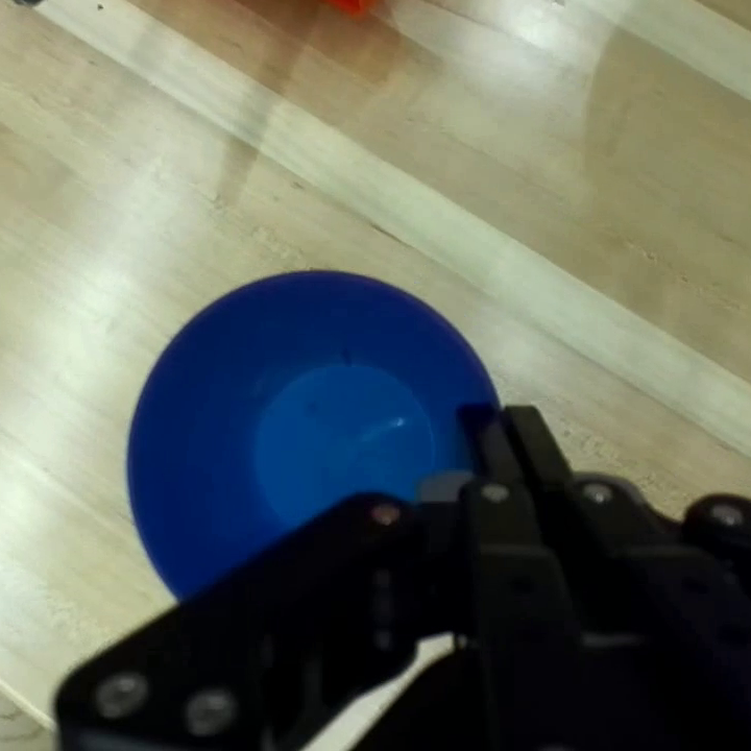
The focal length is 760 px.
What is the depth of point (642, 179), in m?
0.33
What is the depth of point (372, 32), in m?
0.35
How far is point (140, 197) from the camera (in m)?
0.35
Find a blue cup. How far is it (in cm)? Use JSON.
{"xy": [342, 438], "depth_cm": 19.7}
